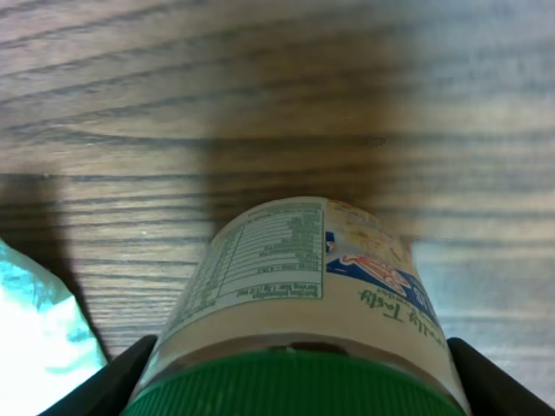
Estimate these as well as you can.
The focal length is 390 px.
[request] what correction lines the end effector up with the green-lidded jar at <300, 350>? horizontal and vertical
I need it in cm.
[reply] Left by 0.1 cm and up by 2.7 cm
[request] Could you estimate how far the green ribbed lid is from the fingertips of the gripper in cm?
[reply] Roughly 4.2 cm
